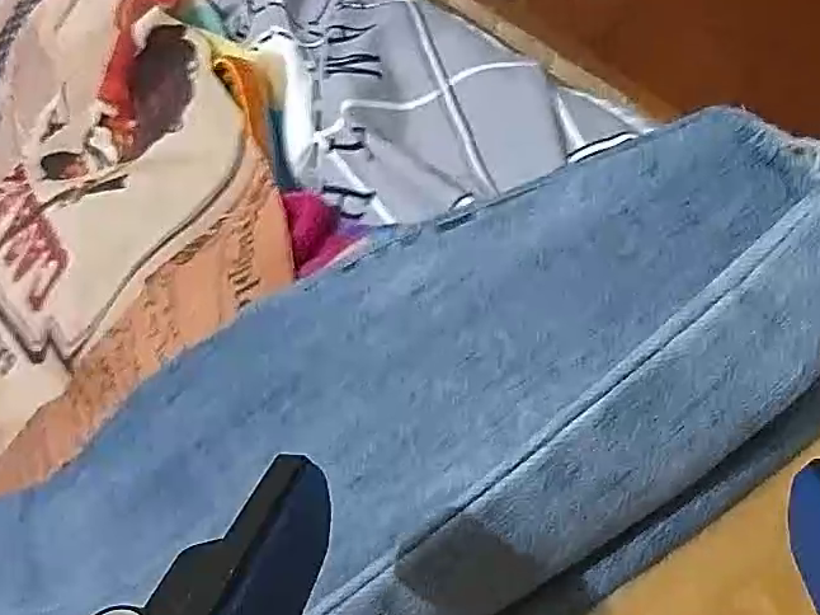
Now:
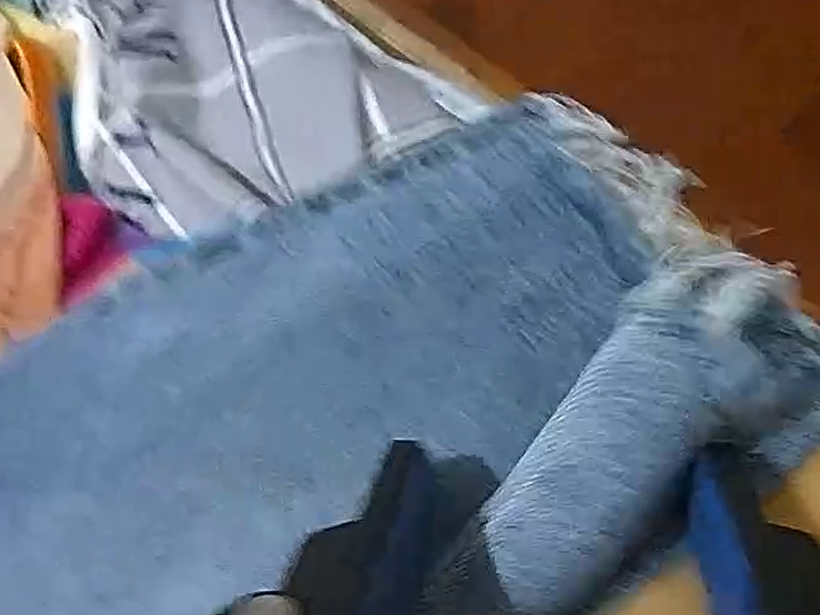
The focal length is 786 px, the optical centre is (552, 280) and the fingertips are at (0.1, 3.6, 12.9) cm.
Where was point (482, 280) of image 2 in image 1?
[699, 213]
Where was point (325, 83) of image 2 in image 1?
[523, 101]
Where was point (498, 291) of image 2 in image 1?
[712, 220]
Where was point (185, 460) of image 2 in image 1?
[447, 369]
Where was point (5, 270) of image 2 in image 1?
[231, 250]
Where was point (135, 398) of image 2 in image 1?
[402, 332]
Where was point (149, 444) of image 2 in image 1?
[416, 366]
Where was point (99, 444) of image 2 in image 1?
[367, 368]
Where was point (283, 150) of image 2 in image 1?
[489, 158]
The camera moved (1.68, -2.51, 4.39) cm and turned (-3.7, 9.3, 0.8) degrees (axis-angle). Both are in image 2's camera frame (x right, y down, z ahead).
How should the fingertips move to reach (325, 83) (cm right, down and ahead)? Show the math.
Same point in image 1: (523, 101)
Lens distortion: too large to triangulate
Depth ≈ 27.5 cm
Right of the camera ≈ -8.4 cm
Down from the camera ≈ -7.3 cm
Offset = (right, down, depth) − fingertips = (-8.4, -7.3, 27.5) − (0.1, 3.6, 12.9) = (-8.5, -10.9, 14.6) cm
Between the fingers? no
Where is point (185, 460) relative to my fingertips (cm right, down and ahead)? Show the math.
Same point in image 1: (447, 369)
Lens distortion: too large to triangulate
Depth ≈ 13.7 cm
Right of the camera ≈ -7.1 cm
Down from the camera ≈ 3.5 cm
Offset = (right, down, depth) − fingertips = (-7.1, 3.5, 13.7) − (0.1, 3.6, 12.9) = (-7.2, -0.1, 0.8) cm
Between the fingers? no
